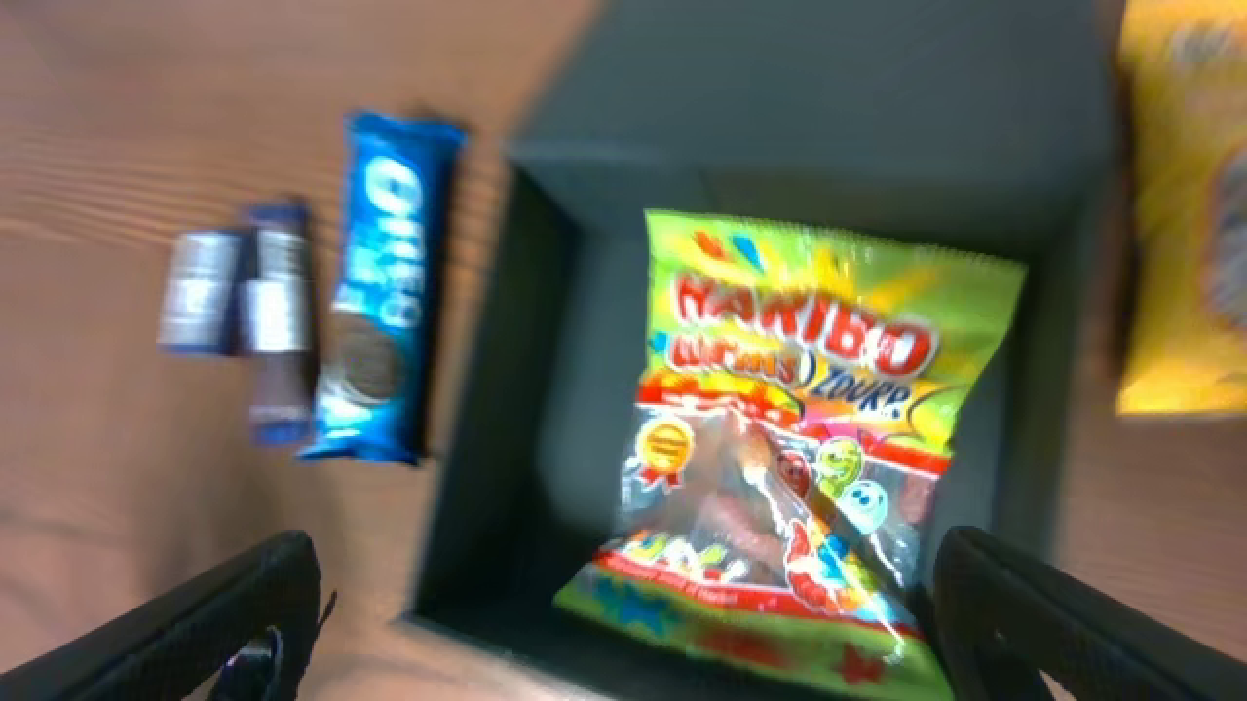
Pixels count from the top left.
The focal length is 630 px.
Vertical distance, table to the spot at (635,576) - 30 millimetres
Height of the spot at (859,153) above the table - 79 millimetres
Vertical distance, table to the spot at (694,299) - 21 millimetres
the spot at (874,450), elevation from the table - 20 millimetres
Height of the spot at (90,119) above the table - 0 millimetres
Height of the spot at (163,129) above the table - 0 millimetres
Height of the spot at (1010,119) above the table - 73 millimetres
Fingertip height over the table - 184 millimetres
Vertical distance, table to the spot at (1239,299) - 35 millimetres
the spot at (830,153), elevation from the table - 79 millimetres
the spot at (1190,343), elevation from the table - 31 millimetres
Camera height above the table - 278 millimetres
